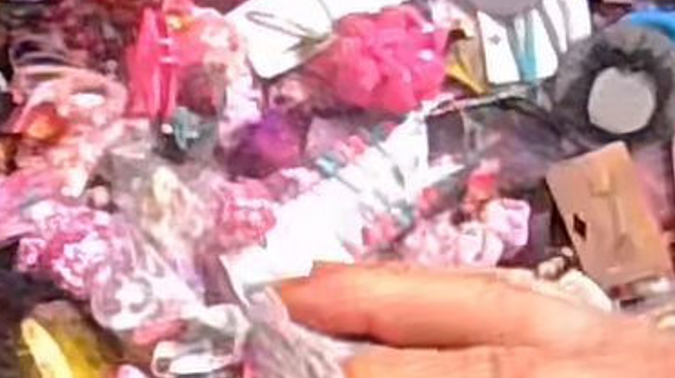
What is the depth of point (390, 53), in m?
0.880
